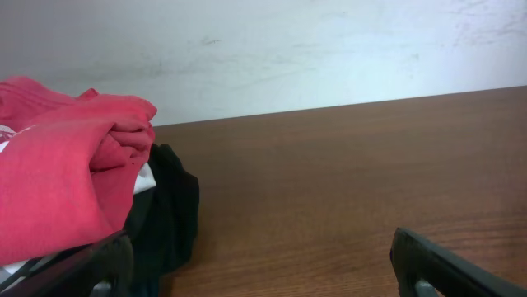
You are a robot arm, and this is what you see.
How far do I need to slide sideways to line up with the red cloth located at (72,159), in mm? Roughly is fine. Tell me briefly.
Best guess: 126mm left.
